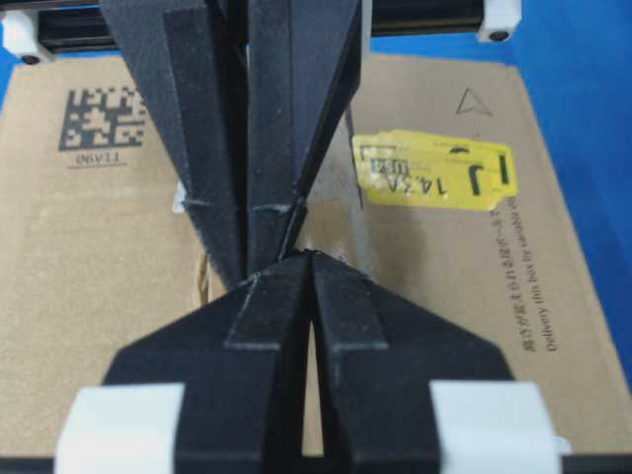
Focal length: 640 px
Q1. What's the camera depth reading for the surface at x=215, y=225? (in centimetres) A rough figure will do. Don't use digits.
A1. thirteen centimetres

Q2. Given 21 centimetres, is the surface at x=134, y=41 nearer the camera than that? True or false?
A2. true

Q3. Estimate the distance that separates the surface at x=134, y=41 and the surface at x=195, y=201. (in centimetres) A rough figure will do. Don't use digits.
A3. three centimetres

